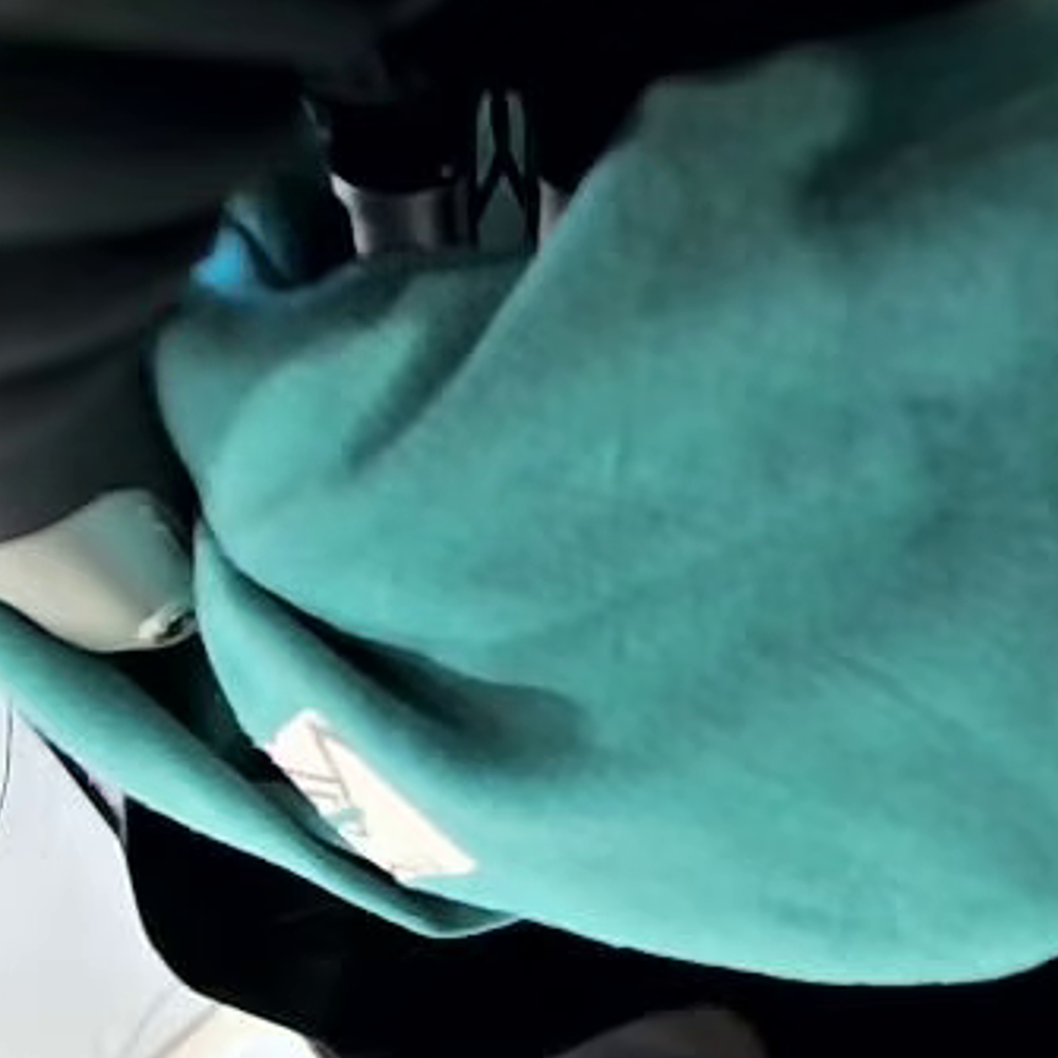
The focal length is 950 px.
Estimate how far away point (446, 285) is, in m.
0.067
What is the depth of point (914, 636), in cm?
6.3
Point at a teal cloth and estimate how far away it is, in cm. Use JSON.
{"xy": [980, 497], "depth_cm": 6.0}
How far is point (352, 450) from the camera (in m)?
0.070
